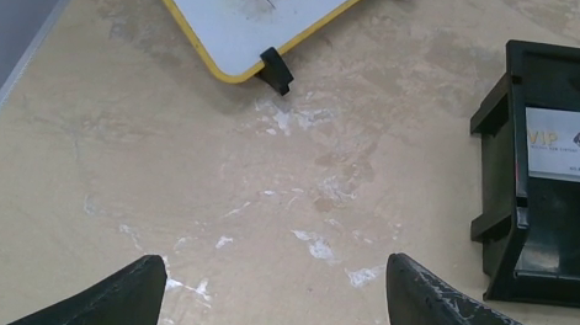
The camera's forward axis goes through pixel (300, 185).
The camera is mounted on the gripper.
Prompt: Suppose the fingertips of the gripper sit at the origin. Along the camera axes, x right, y up, z backward, where is the pale VIP card, in millimetres?
Response: (224, 58, -242)

